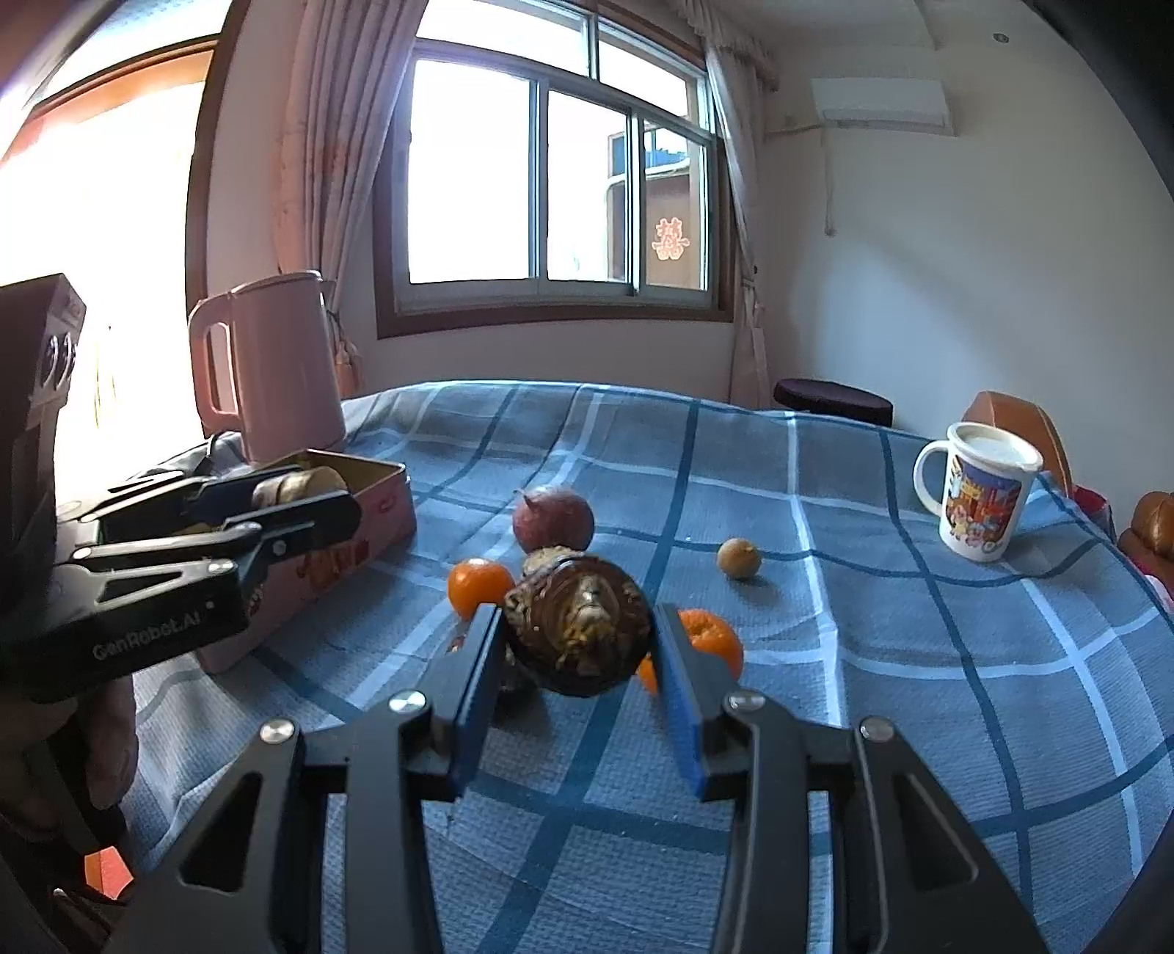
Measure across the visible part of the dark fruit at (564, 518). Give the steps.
Physical size ≈ 4.9 cm
Opposite edges: (512, 521), (593, 517)
Apparent size = √((593 − 512)² + (521 − 517)²) = 81 px
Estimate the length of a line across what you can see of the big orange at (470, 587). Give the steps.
Physical size ≈ 3.5 cm
Opposite edges: (448, 598), (507, 569)
Apparent size = √((507 − 448)² + (598 − 569)²) = 66 px
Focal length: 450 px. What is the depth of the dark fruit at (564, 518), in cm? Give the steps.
Depth = focal length × physical size / apparent size = 450 × 4.9 / 81 = 27.2 cm
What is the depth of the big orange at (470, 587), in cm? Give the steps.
Depth = focal length × physical size / apparent size = 450 × 3.5 / 66 = 23.9 cm
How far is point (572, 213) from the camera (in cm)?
152.4
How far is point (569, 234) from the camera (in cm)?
155.7
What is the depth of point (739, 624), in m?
0.23
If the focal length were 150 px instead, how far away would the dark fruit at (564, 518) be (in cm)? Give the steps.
Depth = focal length × physical size / apparent size = 150 × 4.9 / 81 = 9.1 cm
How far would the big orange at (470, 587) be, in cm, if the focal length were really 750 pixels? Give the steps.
Depth = focal length × physical size / apparent size = 750 × 3.5 / 66 = 39.8 cm
